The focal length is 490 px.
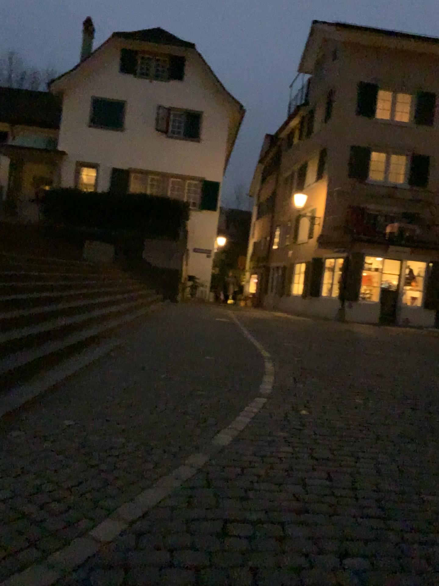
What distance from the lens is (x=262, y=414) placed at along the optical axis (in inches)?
184

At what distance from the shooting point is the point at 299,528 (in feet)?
8.49

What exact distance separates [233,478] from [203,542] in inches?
30.7

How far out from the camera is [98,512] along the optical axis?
8.42 ft

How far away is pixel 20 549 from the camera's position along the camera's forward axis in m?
2.18

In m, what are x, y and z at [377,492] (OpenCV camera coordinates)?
(1.02, 1.32, 3.13)

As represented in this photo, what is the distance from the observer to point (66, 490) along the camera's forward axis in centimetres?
274

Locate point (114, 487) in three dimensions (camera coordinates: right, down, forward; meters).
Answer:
(-0.61, 1.17, 2.85)

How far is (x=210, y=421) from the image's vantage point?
14.2 feet

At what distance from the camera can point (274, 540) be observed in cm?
246

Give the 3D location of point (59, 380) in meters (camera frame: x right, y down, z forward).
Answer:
(-1.56, 0.91, 4.78)

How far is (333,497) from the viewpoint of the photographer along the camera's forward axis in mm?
3004

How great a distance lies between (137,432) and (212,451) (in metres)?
0.61

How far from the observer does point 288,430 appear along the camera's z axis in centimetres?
424
